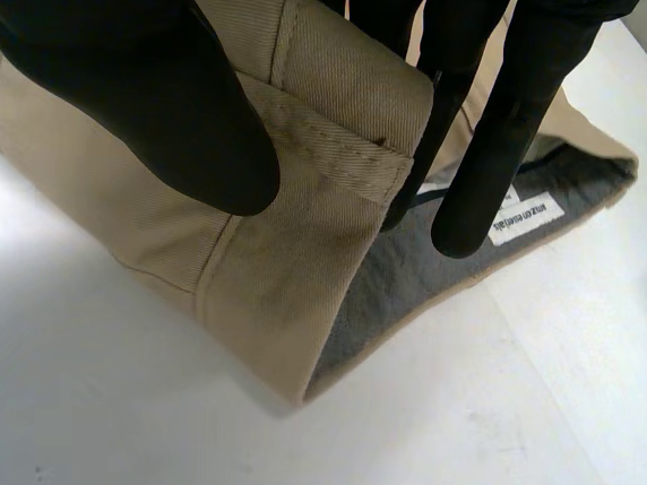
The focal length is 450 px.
Taking depth into account, point (124,254) and point (604,284) are 26 centimetres apart.
Looking through the camera, point (124,254) is about 13 centimetres away.
The vector from point (290,137) to point (503,278) has a length of 16 centimetres.
The camera is separated from point (604,284) by 27 centimetres.
